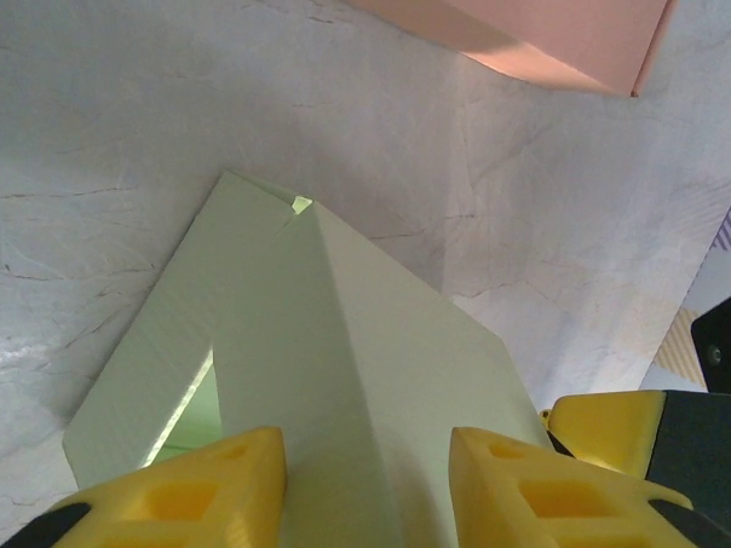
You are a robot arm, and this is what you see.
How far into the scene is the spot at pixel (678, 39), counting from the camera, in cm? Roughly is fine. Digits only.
31

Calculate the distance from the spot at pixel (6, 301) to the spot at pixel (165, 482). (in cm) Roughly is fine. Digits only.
9

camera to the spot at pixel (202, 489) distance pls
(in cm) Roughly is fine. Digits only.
7

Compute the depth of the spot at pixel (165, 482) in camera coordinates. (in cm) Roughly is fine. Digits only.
7

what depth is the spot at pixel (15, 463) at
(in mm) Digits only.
146

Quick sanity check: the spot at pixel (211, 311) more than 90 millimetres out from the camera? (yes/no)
Yes

